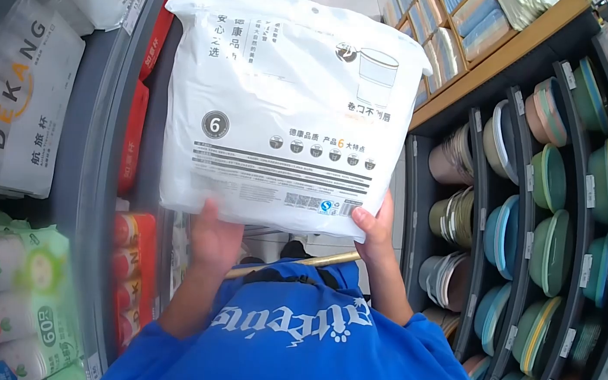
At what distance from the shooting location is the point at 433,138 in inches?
63.82

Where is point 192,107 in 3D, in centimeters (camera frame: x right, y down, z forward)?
(-11.5, -8.9, 25.6)

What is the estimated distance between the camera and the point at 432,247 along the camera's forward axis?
1833 mm

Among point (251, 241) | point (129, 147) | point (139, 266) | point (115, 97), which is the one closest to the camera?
point (115, 97)

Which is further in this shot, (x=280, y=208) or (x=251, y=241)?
(x=251, y=241)

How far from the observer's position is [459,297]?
4.006 feet

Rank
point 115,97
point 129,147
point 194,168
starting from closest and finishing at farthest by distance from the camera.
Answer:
1. point 194,168
2. point 115,97
3. point 129,147

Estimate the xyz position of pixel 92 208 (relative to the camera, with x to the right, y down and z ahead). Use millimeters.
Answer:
(-296, 24, 291)

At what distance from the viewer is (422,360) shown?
0.842ft

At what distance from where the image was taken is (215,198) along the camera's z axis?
295 mm

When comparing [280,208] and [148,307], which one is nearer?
[280,208]

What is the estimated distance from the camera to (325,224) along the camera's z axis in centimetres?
33.4

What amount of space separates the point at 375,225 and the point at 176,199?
0.244 meters

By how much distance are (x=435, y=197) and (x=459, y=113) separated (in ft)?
2.143

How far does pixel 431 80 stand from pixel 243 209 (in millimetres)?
1496

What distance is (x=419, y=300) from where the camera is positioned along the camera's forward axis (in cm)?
160.5

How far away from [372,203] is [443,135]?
1.503 meters

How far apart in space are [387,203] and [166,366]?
1.204 feet

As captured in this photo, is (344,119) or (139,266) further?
(139,266)

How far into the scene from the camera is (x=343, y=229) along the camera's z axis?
34.2 centimetres

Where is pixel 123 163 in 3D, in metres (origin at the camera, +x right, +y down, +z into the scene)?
(-0.413, -0.067, 0.513)

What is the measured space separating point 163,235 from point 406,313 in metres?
0.563

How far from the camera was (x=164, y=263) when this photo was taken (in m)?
0.583
